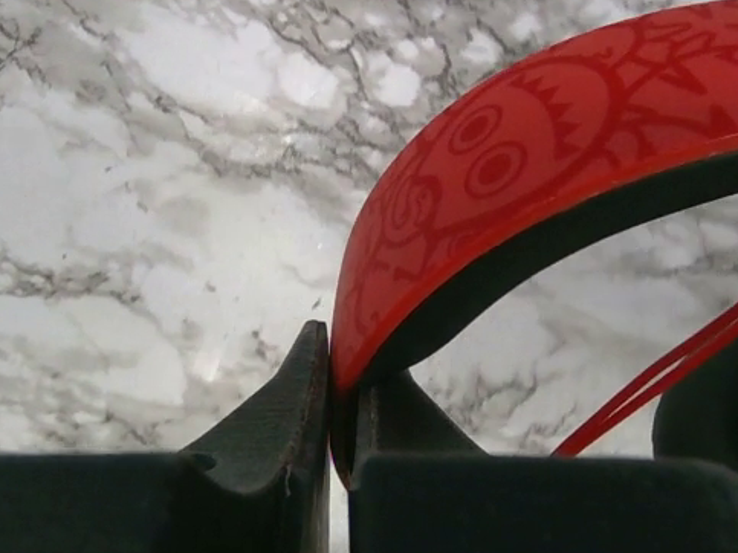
The image puts the spot at (304, 116) at a depth of 33.2 cm.
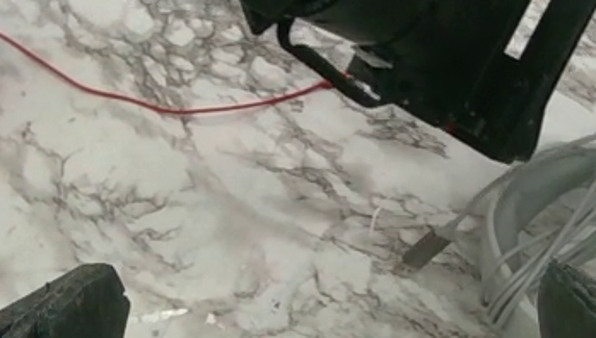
The image puts the spot at (89, 14) at a depth of 68.4 cm.
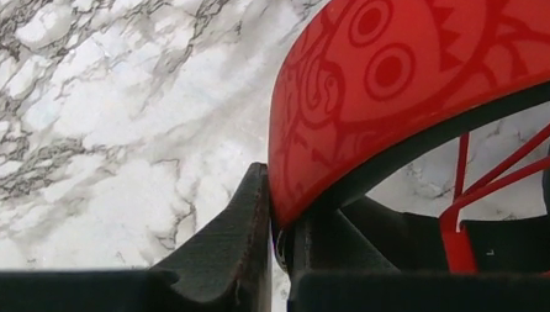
The image puts the spot at (398, 201) at a depth of 28.7 cm.
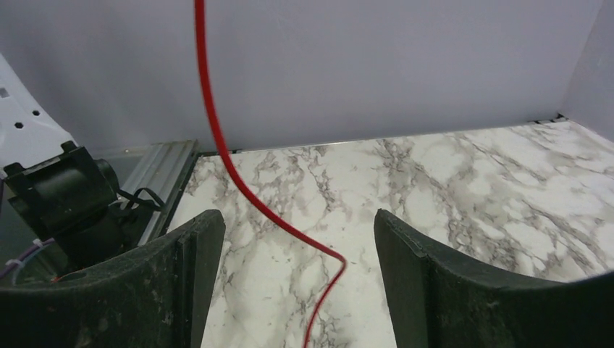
The image puts the spot at (421, 289) at a depth of 8.5 cm.
